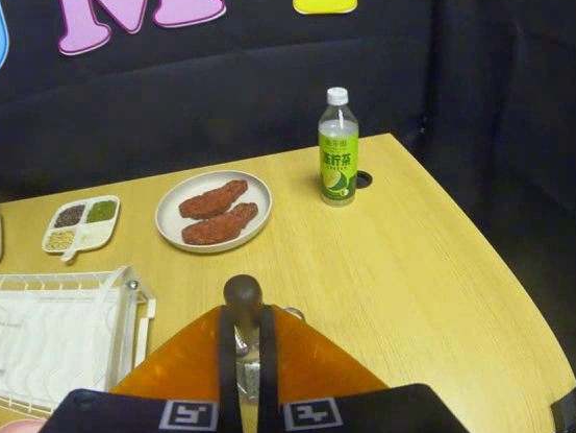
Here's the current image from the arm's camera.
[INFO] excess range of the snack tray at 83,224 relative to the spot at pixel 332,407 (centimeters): 49.4
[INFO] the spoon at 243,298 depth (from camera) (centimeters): 12.9
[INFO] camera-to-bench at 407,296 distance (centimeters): 41.4
